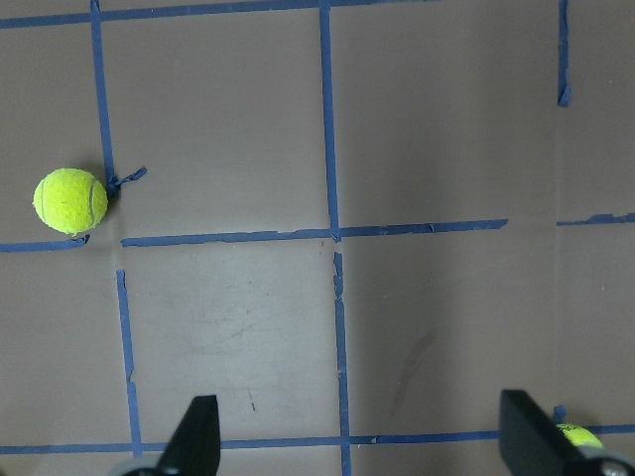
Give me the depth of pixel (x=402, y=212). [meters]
Close to 0.496 meters.
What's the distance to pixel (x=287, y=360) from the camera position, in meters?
It's about 0.518 meters away.
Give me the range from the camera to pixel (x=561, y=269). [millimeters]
Looks like 499 millimeters.
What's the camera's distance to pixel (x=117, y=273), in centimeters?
51.1 centimeters from the camera.
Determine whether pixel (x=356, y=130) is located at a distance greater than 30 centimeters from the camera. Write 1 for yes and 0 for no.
1
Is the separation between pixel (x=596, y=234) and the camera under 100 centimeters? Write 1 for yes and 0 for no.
1
